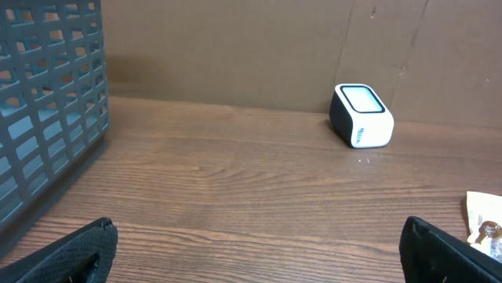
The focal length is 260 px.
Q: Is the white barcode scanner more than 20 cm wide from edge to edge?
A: Nope
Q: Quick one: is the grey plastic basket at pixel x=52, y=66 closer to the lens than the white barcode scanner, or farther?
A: Closer
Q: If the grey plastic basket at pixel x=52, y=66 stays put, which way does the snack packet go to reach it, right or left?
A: Left
